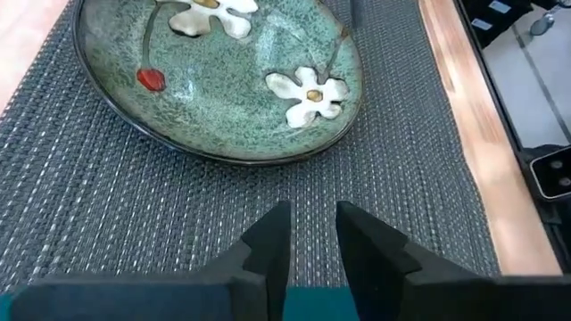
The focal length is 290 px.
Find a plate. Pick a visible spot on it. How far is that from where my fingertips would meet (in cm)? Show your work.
Where the fingertips would meet: at (314, 214), depth ≈ 11.0 cm
Plate: at (224, 71), depth ≈ 22.2 cm
Ahead = object depth - fingertip depth = 22.2 - 11.0 = 11.2 cm
Right of the fingertips ≈ -5.9 cm
Down from the fingertips ≈ -9.0 cm
Total distance = √(ahead² + right² + down²) = √(11.2² + (-5.9)² + (-9.0)²) = 15.5 cm
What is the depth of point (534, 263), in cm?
25.8
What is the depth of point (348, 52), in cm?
24.8
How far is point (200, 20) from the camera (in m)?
0.232
